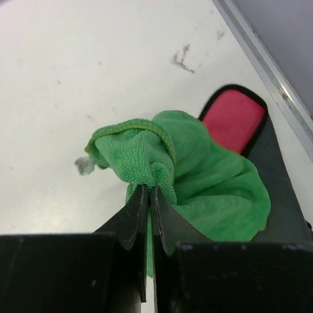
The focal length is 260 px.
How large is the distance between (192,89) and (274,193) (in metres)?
0.194

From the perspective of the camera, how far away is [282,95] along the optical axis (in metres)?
0.391

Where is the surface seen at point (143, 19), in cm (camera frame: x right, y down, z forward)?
(-2.1, -22.7, 42.5)

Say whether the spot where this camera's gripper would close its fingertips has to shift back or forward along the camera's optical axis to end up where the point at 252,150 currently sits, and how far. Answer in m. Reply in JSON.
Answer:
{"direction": "forward", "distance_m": 0.225}

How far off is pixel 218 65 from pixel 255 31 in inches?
3.57

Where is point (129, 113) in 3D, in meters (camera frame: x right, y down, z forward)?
(-0.043, -0.067, 0.407)

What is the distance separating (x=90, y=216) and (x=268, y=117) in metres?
0.305

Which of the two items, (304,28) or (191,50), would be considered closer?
(304,28)

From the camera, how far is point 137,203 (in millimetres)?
110

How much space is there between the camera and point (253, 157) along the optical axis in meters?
0.371

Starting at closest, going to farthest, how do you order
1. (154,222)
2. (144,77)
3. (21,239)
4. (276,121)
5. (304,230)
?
(21,239) < (154,222) < (304,230) < (276,121) < (144,77)

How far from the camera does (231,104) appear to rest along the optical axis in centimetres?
39.2

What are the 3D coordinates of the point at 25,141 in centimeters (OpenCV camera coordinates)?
(-21.6, -2.5, 41.6)

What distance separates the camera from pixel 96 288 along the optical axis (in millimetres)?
31

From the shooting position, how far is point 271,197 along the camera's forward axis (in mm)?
350

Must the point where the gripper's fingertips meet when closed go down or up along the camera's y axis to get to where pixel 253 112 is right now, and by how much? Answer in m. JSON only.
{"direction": "up", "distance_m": 0.085}

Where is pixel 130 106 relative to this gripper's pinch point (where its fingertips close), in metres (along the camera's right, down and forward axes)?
(-0.037, -0.099, 0.259)

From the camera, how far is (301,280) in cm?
3.1

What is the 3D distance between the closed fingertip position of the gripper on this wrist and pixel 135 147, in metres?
0.027

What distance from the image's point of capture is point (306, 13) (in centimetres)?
33.0

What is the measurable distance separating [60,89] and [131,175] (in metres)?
0.332

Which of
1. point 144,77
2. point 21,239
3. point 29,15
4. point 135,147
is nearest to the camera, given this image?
point 21,239

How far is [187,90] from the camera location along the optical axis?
0.404 metres

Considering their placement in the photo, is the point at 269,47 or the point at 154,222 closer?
the point at 154,222

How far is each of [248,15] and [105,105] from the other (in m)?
0.277

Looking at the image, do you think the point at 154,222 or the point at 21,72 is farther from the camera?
the point at 21,72

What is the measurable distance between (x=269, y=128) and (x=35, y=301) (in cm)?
39.3
